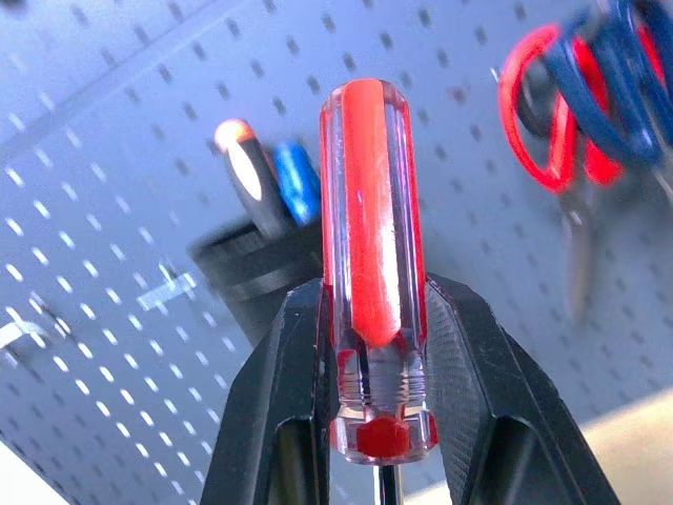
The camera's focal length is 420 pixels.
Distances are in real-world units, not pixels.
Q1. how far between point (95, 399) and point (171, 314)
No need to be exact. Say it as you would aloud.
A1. twelve centimetres

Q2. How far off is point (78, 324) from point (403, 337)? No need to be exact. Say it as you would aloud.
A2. thirty-two centimetres

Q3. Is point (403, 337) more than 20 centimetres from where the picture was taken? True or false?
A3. false

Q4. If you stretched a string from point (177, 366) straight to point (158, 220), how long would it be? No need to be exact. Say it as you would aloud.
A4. twelve centimetres

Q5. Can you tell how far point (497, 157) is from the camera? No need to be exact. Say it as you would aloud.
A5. twenty-seven centimetres

